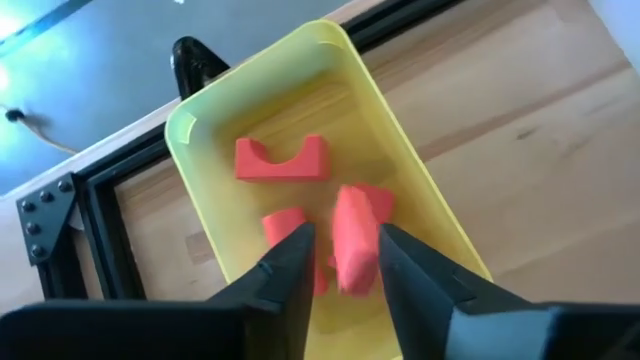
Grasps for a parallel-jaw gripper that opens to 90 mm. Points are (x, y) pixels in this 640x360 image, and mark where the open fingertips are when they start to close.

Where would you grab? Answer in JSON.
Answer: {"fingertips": [[277, 202], [289, 141]]}

